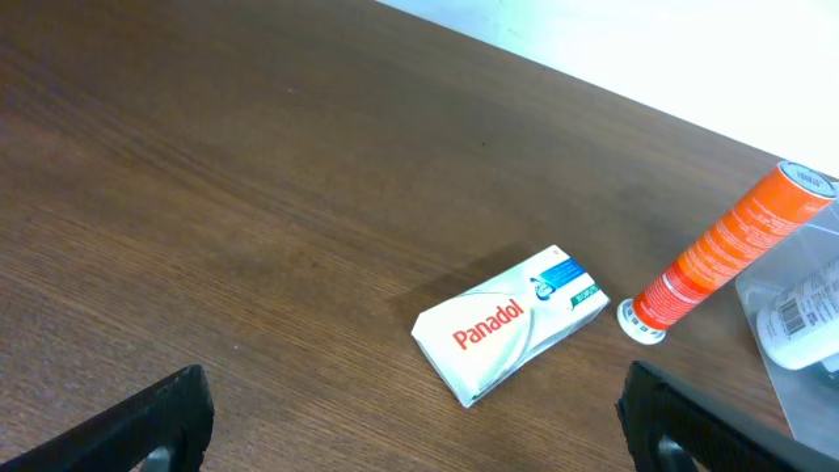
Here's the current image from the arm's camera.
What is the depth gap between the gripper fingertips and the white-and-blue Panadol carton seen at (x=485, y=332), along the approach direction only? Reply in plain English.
Measured along the approach axis, the fingertips are short of the white-and-blue Panadol carton by 11.4 cm.

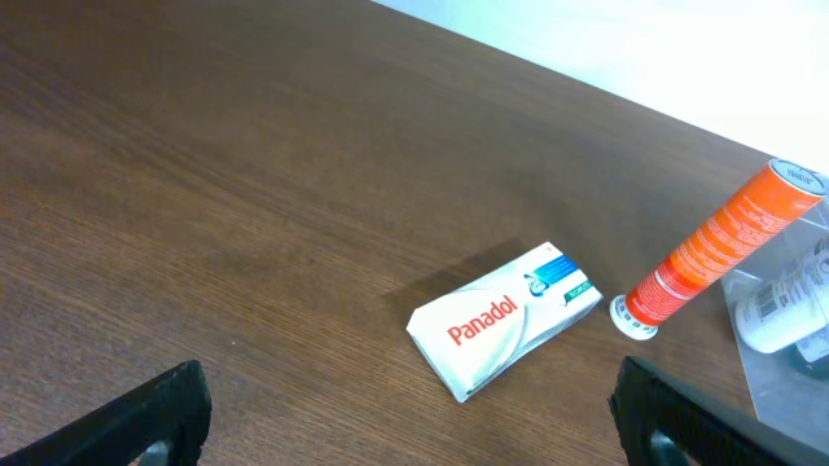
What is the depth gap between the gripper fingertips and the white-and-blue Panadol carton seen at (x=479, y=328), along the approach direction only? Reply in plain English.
Measured along the approach axis, the fingertips are short of the white-and-blue Panadol carton by 11.4 cm.

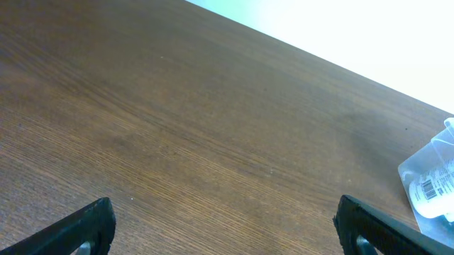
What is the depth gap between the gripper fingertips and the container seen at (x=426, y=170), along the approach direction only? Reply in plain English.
Measured along the approach axis, the fingertips are short of the container by 18.3 cm.

